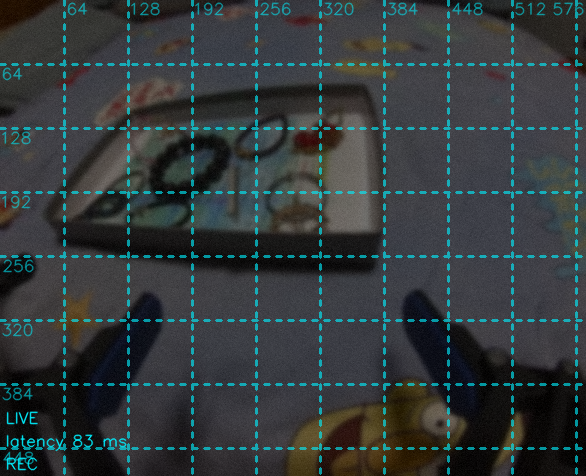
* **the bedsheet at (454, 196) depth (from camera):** 210 millimeters.
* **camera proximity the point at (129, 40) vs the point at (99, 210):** The point at (99, 210).
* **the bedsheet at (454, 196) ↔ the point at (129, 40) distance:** 991 millimeters.
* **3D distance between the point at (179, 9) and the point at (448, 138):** 1154 millimeters.
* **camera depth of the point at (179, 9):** 855 millimeters.
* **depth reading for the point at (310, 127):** 287 millimeters.
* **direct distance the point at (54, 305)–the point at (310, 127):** 293 millimeters.
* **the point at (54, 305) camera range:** 189 millimeters.
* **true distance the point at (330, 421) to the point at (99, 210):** 263 millimeters.
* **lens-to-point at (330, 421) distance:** 135 millimeters.
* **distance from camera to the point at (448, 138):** 256 millimeters.
